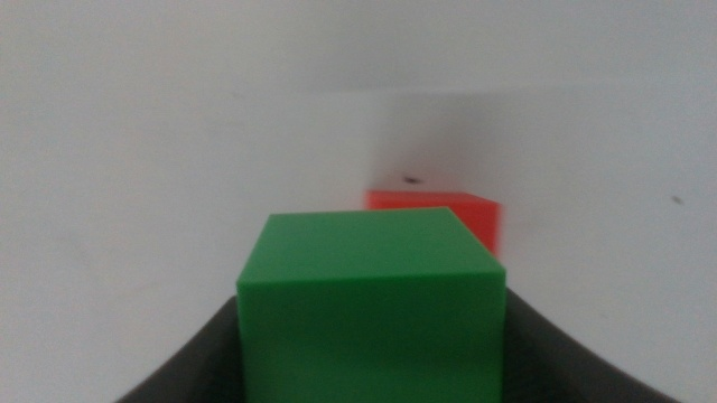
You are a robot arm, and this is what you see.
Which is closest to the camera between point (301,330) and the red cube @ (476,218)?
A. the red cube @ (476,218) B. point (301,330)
B
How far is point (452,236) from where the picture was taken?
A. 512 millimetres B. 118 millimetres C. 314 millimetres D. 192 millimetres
B
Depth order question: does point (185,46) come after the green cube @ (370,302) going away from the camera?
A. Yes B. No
A
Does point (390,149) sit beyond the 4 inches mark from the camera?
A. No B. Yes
B
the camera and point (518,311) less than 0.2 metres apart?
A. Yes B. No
A
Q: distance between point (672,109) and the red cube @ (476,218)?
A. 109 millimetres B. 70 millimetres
A
